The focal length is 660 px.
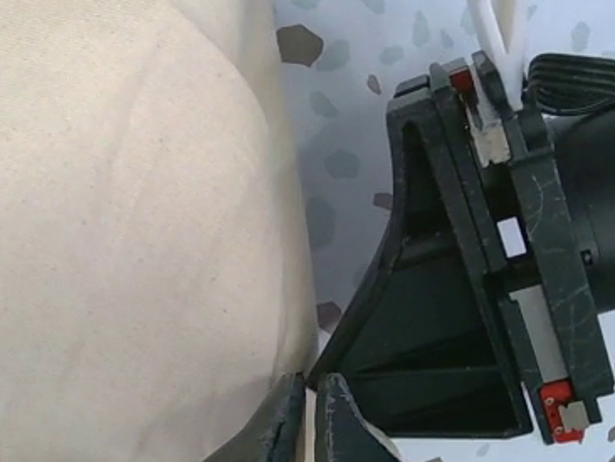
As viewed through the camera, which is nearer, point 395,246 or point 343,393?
point 343,393

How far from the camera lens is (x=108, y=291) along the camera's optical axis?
16.5 centimetres

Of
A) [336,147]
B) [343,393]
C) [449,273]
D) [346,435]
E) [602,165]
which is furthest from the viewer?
[336,147]

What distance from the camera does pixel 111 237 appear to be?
165mm

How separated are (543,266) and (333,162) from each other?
130 mm

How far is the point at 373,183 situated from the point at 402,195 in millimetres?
109

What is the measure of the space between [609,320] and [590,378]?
0.629ft

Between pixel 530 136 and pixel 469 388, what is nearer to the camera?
pixel 530 136

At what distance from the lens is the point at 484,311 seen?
6.56 inches

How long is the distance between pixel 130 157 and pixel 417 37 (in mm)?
154

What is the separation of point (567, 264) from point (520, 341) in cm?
2.4

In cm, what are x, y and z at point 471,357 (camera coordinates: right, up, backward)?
(4.8, -3.7, -18.7)

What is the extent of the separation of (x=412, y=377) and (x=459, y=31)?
15.9cm

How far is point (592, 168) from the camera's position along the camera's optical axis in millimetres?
157

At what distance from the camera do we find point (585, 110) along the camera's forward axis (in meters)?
0.16

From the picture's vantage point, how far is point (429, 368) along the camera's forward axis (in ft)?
0.62

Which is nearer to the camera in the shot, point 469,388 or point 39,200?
point 39,200

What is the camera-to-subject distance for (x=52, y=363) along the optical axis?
162 millimetres

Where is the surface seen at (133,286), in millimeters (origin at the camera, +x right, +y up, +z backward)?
(-43, -14, -167)

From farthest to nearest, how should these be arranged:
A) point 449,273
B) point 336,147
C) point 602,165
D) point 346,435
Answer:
point 336,147
point 449,273
point 602,165
point 346,435

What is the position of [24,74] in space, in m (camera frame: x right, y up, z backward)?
(-0.064, 0.035, -0.156)

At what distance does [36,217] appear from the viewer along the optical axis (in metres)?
0.16

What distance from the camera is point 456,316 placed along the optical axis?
0.18 metres
